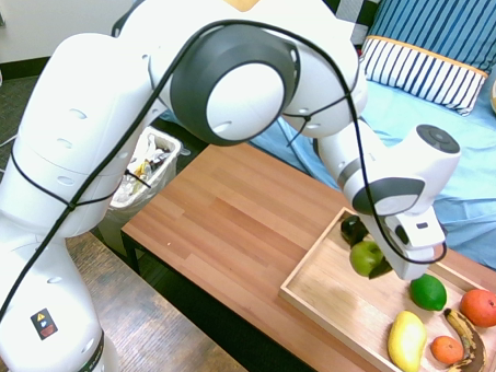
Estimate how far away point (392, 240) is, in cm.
75.7
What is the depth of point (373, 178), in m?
0.62
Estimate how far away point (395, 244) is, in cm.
75.0
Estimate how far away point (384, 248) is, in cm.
77.8
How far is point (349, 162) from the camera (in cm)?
66.1
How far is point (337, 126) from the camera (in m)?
0.49
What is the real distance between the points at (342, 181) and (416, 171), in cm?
10.4
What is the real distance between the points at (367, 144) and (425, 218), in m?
0.17
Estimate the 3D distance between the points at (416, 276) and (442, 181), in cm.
18.3
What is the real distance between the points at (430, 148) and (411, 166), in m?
0.04
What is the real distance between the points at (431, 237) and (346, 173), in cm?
18.5
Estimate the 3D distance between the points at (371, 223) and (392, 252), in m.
0.07
